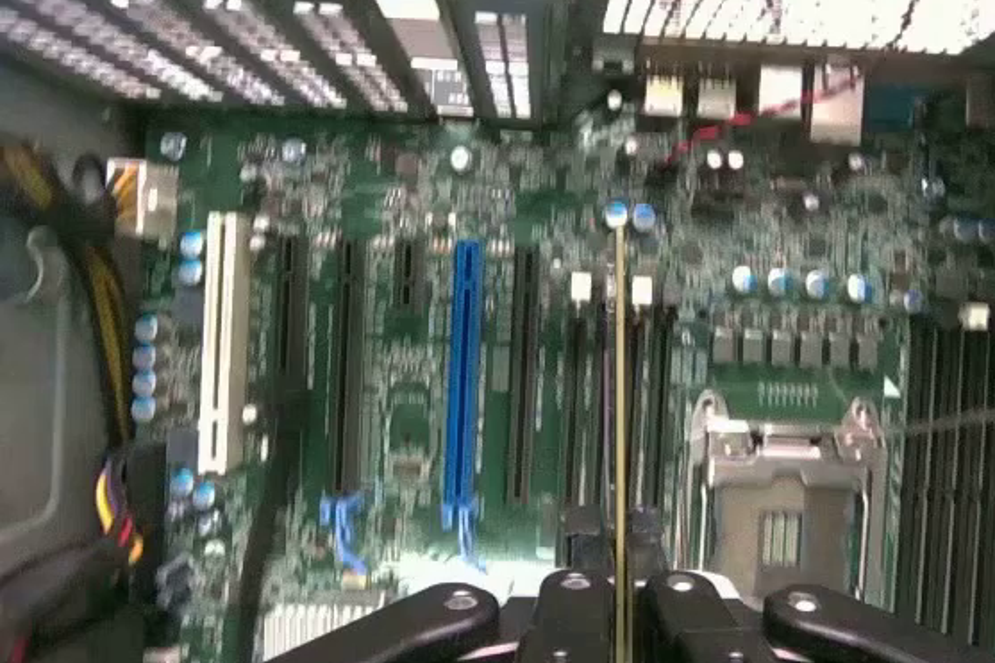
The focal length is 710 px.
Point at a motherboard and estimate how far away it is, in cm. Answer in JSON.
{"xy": [379, 379], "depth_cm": 25.0}
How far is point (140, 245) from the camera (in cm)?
24.4
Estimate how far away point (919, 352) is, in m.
0.256
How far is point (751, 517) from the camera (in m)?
0.253
